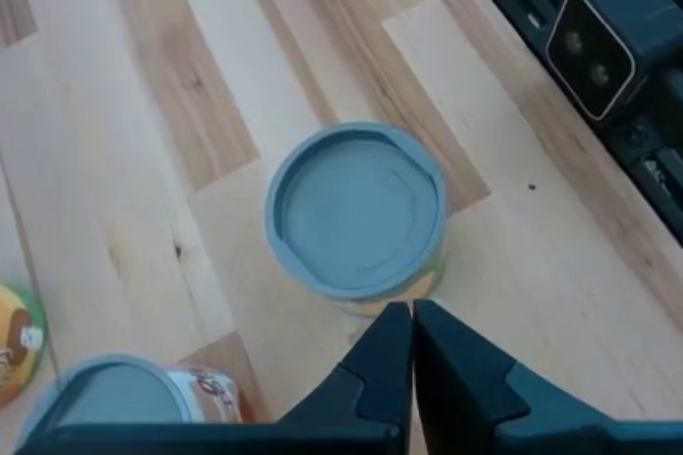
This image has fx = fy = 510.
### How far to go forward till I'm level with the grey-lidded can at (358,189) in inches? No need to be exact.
3 inches.

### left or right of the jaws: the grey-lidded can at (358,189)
Left.

